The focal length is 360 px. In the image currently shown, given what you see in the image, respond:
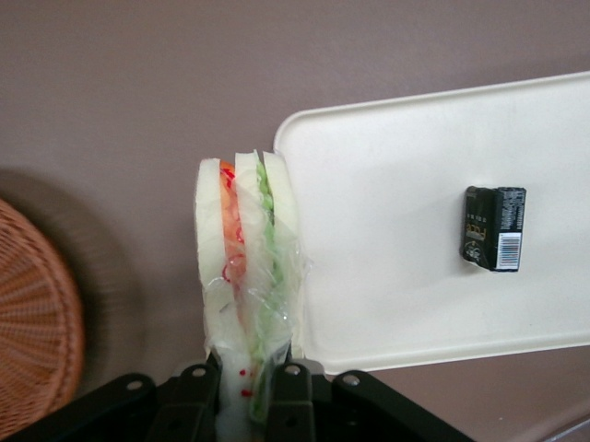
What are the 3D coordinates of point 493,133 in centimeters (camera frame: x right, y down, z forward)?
(18.8, -8.9, 34.0)

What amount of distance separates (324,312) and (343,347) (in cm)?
4.3

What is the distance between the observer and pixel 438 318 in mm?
368

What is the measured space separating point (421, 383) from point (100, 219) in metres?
0.38

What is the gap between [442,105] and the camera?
33.7 centimetres

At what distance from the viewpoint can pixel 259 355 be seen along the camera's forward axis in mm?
127

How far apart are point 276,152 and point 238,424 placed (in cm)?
25.7

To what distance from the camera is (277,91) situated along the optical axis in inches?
13.36

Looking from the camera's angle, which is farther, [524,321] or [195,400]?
[524,321]

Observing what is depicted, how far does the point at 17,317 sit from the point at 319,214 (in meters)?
0.32

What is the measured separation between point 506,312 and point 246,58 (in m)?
0.36

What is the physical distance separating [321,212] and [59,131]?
0.881ft

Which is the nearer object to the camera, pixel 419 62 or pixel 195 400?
pixel 195 400

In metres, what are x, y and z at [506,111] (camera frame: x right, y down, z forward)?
(0.198, -0.108, 0.337)

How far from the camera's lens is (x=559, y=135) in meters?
0.34

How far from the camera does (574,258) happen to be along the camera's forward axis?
14.07 inches

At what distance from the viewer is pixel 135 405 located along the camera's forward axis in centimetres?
10.4

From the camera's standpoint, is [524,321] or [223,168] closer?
[223,168]

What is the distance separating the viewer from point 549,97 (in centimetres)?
33.4

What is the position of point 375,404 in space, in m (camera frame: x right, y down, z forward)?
(0.022, 0.049, 0.098)

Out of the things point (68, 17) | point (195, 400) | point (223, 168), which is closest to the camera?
point (195, 400)

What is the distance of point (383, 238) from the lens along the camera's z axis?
35.6 cm

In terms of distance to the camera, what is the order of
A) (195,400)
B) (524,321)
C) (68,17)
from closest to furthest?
1. (195,400)
2. (68,17)
3. (524,321)
